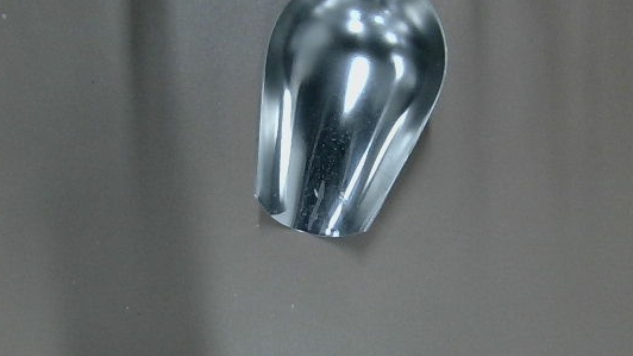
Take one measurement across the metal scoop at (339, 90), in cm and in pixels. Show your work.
True size ~ 9.3 cm
Opposite edges: (265, 81), (435, 102)
Size in the image = sqrt((435 - 265)**2 + (102 - 81)**2) = 171 px
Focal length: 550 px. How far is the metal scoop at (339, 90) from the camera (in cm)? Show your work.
Distance = focal length * true size / size in the image = 550 * 9.3 / 171 = 29.9 cm
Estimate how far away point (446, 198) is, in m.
0.333
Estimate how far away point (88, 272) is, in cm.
33.4
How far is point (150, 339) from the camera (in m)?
0.336
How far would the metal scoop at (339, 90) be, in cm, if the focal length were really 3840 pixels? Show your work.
Distance = focal length * true size / size in the image = 3840 * 9.3 / 171 = 208.8 cm
